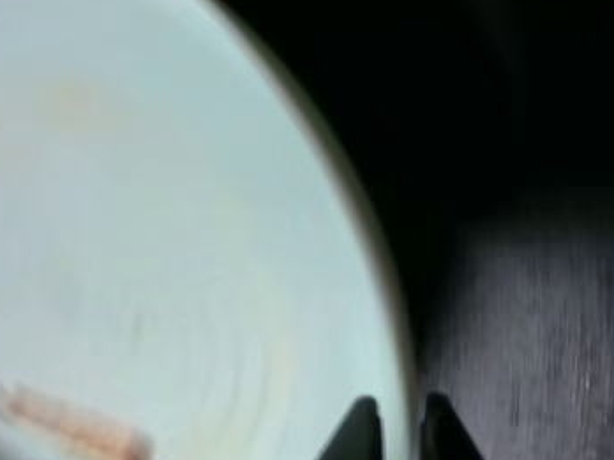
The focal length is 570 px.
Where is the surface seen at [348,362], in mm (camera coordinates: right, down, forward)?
(10, 30, 131)

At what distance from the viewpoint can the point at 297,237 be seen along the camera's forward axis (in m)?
0.128

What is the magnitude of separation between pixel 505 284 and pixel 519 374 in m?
0.021

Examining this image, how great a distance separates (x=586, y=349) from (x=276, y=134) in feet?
0.256

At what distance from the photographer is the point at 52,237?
158 millimetres

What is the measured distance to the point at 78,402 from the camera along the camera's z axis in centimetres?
17.4

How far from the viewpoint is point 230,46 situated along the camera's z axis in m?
0.121

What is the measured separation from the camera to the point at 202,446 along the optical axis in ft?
0.520

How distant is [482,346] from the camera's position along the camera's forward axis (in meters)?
0.119

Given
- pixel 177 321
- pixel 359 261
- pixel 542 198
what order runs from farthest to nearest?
pixel 177 321
pixel 359 261
pixel 542 198

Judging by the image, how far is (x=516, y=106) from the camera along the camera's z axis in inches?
3.93

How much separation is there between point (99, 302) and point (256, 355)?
4.6 cm

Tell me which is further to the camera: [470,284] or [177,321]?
[177,321]

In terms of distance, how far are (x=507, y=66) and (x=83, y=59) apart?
94 millimetres

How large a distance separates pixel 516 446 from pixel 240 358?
6.9 cm

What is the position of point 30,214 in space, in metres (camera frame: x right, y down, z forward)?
(-0.070, -0.004, 0.159)

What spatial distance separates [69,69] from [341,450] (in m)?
0.110

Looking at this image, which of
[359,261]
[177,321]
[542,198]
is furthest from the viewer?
[177,321]

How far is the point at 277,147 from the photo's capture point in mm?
123

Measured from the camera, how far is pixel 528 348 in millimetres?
115

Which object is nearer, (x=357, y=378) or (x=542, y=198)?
(x=542, y=198)

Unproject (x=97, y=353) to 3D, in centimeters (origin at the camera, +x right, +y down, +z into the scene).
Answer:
(-5.5, 3.4, 16.4)

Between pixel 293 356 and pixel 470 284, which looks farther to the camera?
pixel 293 356
